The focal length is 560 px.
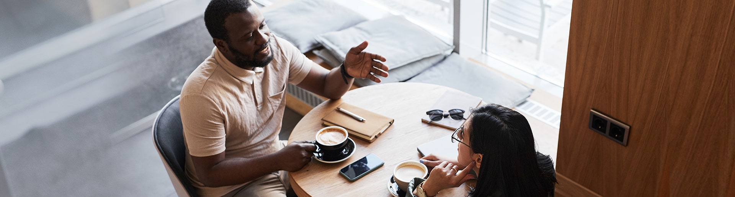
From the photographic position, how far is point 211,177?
1923 millimetres

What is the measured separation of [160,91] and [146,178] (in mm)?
560

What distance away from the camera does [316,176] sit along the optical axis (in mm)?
1801

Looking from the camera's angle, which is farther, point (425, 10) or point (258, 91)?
point (425, 10)

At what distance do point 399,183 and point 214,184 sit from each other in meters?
0.69

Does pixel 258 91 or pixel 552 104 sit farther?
pixel 552 104

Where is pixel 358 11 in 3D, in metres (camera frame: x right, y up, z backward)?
(-0.06, 0.61, -3.89)

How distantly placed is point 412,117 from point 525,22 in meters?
1.30

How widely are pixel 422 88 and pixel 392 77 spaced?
708mm

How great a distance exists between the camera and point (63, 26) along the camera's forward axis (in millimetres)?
2668

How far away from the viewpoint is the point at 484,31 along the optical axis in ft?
10.9

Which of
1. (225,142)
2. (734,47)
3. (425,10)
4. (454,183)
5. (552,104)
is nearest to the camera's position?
(734,47)

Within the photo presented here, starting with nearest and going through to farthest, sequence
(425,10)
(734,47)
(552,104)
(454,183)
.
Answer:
(734,47)
(454,183)
(552,104)
(425,10)

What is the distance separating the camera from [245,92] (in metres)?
2.02

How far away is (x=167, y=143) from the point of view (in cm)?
192

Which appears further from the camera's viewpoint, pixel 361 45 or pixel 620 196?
pixel 361 45

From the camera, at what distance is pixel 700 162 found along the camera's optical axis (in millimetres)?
1359

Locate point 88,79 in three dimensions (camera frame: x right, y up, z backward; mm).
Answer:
(-1434, 99, -2865)

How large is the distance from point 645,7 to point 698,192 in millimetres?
496

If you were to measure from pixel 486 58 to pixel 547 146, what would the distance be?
3.18ft

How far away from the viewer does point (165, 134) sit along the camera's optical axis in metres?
1.93

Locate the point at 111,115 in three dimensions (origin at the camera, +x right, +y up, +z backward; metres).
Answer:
(-1.42, -0.09, -3.08)

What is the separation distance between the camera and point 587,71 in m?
1.53
